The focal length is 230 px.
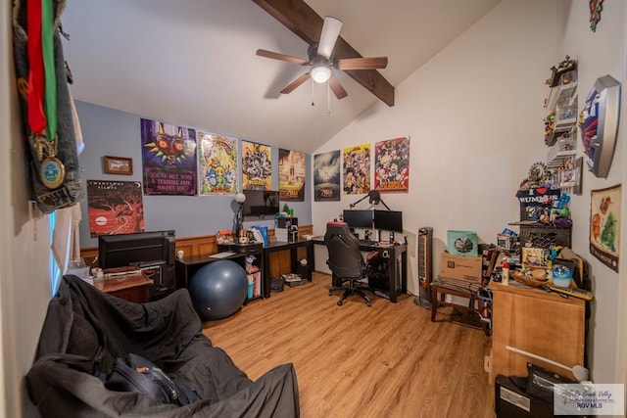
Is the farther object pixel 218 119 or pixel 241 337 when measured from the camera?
pixel 218 119

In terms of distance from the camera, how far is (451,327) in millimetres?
2365

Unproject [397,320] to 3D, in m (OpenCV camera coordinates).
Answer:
(0.93, 1.24, 2.52)

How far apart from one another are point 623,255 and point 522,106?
2242 millimetres

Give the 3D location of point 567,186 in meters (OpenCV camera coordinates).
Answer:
(1.76, -0.16, 1.57)

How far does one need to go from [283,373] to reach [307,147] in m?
3.62

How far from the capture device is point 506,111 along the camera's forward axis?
2.46 m

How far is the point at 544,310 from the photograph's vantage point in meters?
1.25

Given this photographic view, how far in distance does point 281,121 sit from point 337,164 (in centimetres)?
124

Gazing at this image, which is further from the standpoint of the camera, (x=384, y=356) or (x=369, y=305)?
(x=369, y=305)

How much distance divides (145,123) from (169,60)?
2.82ft

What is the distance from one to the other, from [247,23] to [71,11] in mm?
1172

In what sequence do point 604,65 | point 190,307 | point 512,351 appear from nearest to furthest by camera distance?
1. point 604,65
2. point 512,351
3. point 190,307

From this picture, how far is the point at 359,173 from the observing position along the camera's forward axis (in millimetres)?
3730

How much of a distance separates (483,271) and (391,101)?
249 cm

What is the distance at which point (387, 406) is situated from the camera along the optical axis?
4.77ft

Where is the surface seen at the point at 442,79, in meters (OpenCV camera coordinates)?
(1.65, -1.66, 2.90)

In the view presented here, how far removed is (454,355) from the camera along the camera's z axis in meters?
1.92

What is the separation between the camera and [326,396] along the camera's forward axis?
1.53 meters

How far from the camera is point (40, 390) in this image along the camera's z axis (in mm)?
651

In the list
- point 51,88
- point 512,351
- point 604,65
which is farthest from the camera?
point 512,351

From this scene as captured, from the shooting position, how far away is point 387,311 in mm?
2732
